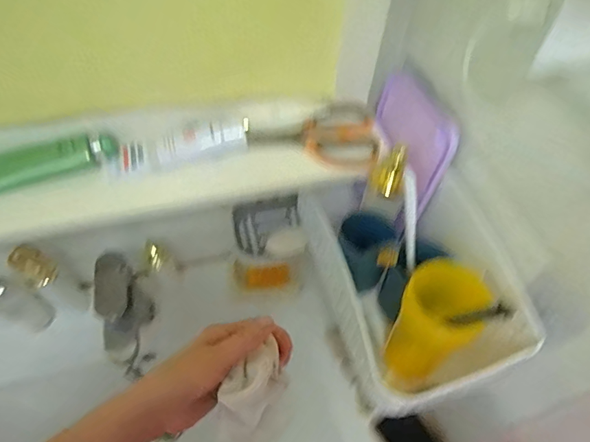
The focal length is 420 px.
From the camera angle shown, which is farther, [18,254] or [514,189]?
[18,254]

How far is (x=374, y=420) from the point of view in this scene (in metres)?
0.606

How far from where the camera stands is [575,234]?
0.324 meters

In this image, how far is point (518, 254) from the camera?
0.377 meters

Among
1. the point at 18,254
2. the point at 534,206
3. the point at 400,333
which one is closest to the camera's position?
the point at 534,206

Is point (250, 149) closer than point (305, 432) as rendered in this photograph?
Yes

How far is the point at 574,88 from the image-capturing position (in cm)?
29.1

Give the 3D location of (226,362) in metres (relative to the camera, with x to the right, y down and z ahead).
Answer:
(-0.054, 0.110, 0.323)

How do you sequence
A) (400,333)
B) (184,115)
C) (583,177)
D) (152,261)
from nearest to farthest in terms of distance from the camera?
(583,177), (400,333), (184,115), (152,261)

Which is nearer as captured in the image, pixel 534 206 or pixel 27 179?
pixel 534 206

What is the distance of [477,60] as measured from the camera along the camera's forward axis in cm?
38.2

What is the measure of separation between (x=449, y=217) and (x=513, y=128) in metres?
0.142

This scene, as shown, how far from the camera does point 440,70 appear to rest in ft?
1.411

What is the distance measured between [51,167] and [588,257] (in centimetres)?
50.1

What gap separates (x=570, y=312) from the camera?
33.8 centimetres

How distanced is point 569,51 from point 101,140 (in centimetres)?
42.3

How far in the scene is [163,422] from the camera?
0.317 m

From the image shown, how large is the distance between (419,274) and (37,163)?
40.4 cm

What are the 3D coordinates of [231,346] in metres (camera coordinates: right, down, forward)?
(-0.050, 0.099, 0.327)

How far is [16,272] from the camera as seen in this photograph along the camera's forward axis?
22.21 inches

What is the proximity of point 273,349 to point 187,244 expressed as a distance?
0.410 meters

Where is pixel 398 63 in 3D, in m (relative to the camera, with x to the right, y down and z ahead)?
(0.115, -0.177, 0.482)

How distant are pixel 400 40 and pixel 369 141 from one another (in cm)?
11.5
